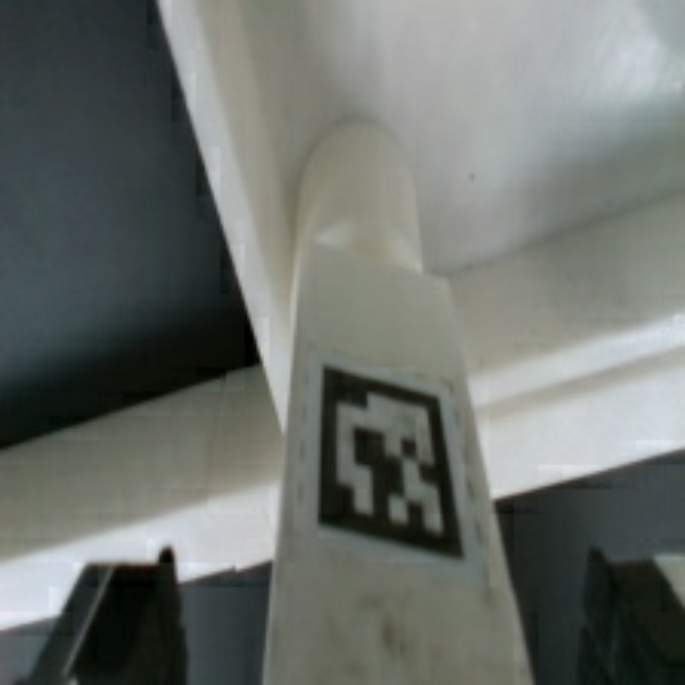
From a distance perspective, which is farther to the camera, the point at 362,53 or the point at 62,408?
the point at 62,408

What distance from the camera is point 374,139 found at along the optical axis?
0.410 feet

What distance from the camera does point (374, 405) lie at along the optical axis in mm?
81

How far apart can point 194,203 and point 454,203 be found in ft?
0.246

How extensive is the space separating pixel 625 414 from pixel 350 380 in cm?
9.3

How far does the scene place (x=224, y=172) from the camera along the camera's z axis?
102 mm

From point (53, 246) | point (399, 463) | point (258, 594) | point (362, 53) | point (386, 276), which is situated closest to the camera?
point (399, 463)

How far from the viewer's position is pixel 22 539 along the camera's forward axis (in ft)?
0.520

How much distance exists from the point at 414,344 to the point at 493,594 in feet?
0.104

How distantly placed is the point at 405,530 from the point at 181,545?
0.105 metres

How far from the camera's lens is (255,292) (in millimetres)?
115

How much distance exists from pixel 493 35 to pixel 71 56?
106 millimetres

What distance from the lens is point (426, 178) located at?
13.7 cm

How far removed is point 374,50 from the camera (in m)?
0.122

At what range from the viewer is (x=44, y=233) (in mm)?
143

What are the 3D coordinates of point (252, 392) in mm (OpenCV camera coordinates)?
(-32, 11, 161)

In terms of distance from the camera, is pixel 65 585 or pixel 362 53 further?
pixel 65 585

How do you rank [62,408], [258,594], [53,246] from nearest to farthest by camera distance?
1. [53,246]
2. [62,408]
3. [258,594]

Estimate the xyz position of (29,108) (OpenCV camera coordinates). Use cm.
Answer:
(-8.4, -3.4, 12.7)

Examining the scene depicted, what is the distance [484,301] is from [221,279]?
0.080m

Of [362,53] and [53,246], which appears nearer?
[362,53]

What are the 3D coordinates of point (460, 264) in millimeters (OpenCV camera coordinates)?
(35, -13, 148)

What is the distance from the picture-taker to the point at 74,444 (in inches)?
6.71
